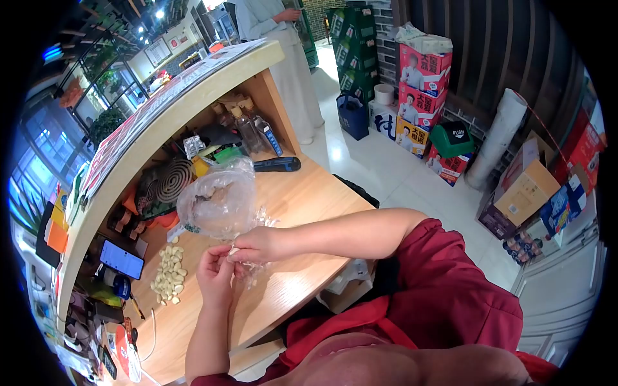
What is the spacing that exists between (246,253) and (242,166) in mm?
227

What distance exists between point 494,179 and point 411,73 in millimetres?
921

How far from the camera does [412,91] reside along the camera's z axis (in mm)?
963

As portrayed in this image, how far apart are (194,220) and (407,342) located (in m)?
0.483

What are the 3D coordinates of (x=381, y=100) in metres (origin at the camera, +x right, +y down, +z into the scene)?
(0.532, -0.733, 1.299)

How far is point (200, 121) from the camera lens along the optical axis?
51.1 cm

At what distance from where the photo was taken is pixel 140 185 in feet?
1.441

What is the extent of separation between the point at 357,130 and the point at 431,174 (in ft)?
2.181

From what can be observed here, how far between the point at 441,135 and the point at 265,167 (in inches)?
41.51

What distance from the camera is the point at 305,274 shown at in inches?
13.58

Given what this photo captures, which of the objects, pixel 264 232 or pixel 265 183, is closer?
pixel 264 232

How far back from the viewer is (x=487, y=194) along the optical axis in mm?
955

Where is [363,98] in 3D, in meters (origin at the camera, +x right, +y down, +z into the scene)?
(0.405, -0.757, 1.356)

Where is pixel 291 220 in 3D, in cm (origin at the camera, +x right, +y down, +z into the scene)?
(-4.1, 5.0, 41.2)

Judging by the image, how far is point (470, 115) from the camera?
0.863 meters

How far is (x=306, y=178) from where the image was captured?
45.9cm

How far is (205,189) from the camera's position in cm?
34.2

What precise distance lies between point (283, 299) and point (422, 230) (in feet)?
0.887

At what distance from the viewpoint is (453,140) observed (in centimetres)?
92.5
